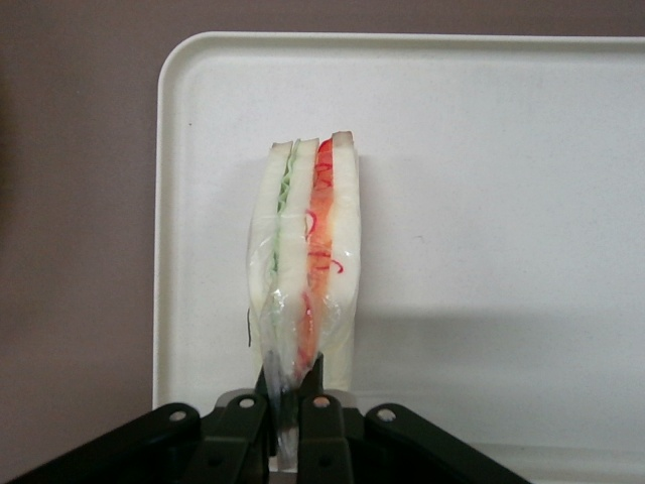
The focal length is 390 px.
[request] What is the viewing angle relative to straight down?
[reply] roughly 3 deg
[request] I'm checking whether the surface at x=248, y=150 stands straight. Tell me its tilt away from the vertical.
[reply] roughly 90 deg
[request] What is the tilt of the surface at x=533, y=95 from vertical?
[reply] roughly 90 deg
